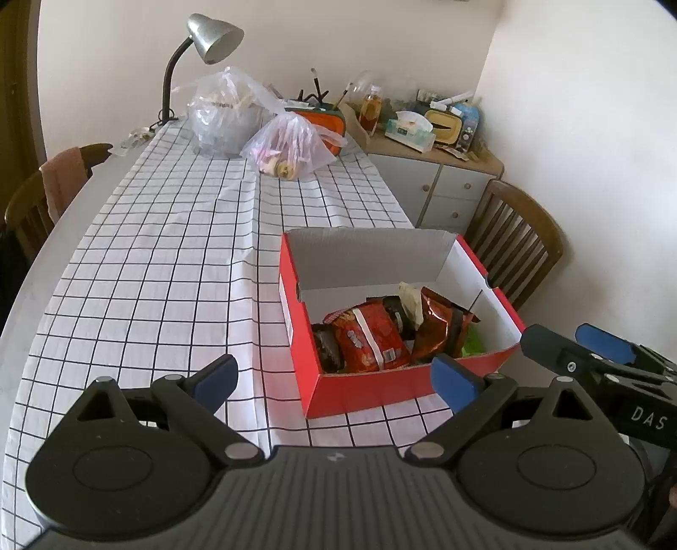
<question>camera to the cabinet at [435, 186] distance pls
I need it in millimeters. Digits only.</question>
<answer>1062</answer>
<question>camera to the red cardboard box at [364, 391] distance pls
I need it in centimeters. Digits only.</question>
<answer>29.9</answer>
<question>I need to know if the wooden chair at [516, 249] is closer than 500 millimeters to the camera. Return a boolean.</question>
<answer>False</answer>
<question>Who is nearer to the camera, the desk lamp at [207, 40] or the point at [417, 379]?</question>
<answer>point at [417, 379]</answer>
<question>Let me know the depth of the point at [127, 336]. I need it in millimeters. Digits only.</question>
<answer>350</answer>
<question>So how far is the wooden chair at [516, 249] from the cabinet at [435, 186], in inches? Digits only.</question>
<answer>14.8</answer>
